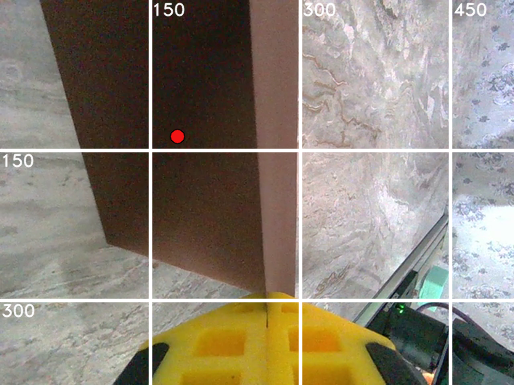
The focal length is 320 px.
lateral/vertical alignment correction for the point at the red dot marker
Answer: Centering the claw on the point at the red dot marker means moving it 0.7 inches left and 2.1 inches up.
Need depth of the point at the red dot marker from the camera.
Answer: The distance between the lens and the point at the red dot marker is 2.7 inches.
